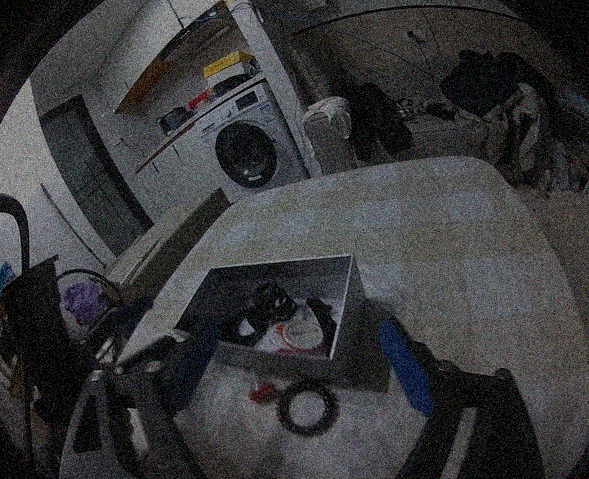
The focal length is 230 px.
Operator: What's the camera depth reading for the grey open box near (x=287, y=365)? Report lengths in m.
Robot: About 0.158 metres.
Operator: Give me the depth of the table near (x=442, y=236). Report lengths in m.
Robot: Its depth is about 0.244 metres.
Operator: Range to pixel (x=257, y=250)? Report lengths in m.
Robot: It's roughly 0.385 metres from the lens.
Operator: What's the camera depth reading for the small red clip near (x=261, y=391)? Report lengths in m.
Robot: Close to 0.176 metres.
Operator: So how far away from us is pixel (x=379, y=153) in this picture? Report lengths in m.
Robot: It's about 0.928 metres away.
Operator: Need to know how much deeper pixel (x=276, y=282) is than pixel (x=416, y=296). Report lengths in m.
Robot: by 0.047 metres
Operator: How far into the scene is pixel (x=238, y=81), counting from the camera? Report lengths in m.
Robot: It's 1.088 metres away.
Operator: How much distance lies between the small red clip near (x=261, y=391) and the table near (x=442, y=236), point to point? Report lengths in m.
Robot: Straight line: 0.266 metres.
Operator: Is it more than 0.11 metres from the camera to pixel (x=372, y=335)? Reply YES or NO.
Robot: YES
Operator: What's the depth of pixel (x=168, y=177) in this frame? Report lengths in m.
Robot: Depth: 1.764 metres.
